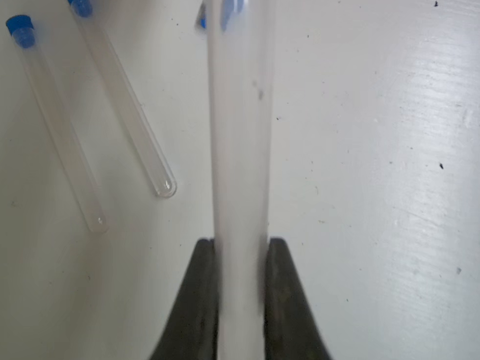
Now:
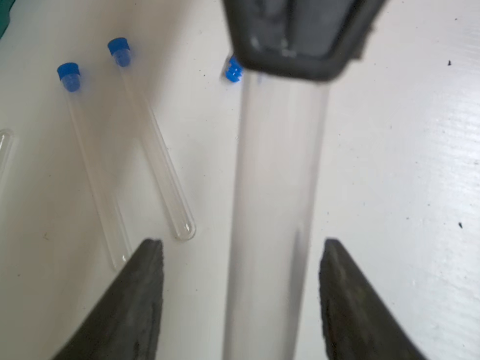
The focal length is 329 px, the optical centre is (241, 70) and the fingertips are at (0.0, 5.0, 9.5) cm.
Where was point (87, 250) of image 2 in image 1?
[59, 214]
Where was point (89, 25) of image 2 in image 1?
out of view
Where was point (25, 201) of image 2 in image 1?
out of view
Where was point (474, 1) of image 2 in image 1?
out of view
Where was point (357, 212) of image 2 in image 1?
[341, 160]
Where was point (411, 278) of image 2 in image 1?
[393, 218]
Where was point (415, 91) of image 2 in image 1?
[400, 35]
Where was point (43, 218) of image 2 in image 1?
[7, 184]
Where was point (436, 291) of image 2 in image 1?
[417, 229]
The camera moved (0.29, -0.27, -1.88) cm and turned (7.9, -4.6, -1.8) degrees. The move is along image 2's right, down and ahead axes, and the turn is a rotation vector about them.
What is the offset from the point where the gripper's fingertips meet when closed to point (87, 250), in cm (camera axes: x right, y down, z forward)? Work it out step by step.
In image 1: (59, 214)
Lens distortion: small, but non-square pixels can throw off triangulation
Depth by eye ≈ 23.5 cm
Right of the camera ≈ -11.0 cm
Down from the camera ≈ 12.1 cm
From the fingertips = (right, down, depth) - fingertips = (-11.0, 12.1, 23.5) - (0.0, 5.0, 9.5) = (-11.0, 7.1, 14.0) cm
Between the fingers? no
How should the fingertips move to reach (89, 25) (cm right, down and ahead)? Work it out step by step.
In image 1: out of view, so can't triangulate
Depth by eye ≈ 30.5 cm
Right of the camera ≈ -14.1 cm
Down from the camera ≈ -3.9 cm
From the fingertips = (right, down, depth) - fingertips = (-14.1, -3.9, 30.5) - (0.0, 5.0, 9.5) = (-14.1, -8.9, 21.0) cm
Between the fingers? no
